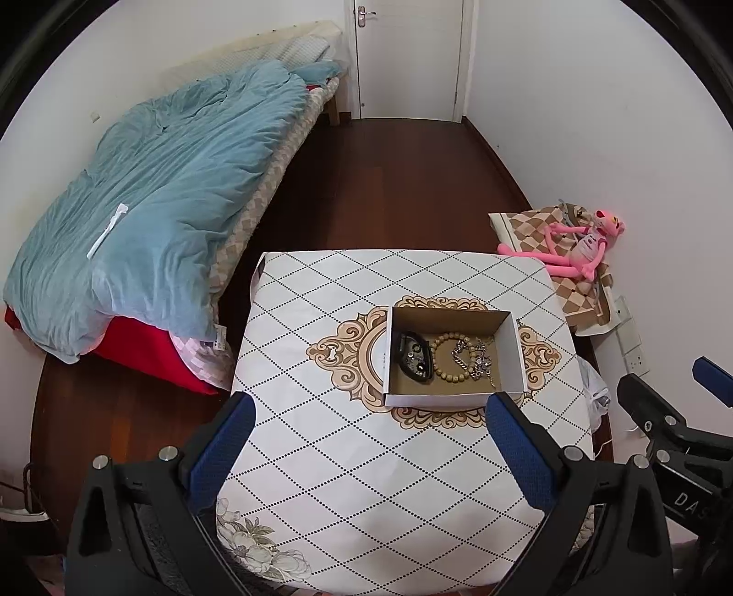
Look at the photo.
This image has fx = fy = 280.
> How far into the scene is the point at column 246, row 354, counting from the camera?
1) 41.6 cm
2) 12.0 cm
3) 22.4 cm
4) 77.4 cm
1) 41.6 cm
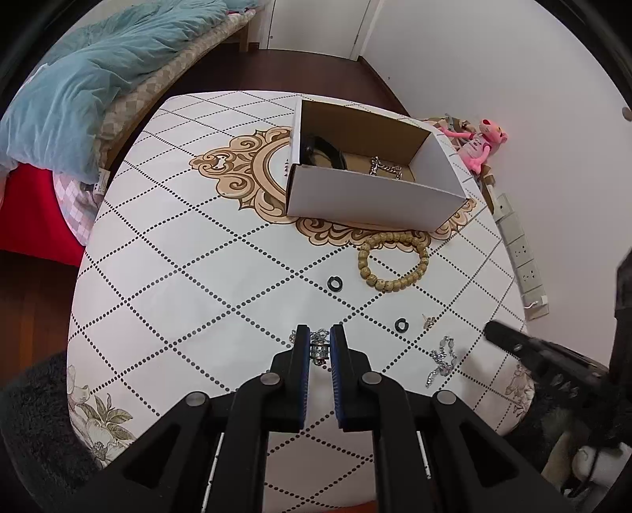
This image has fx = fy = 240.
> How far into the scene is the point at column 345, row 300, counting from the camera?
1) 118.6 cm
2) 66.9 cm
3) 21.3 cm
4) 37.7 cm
3) 21.3 cm
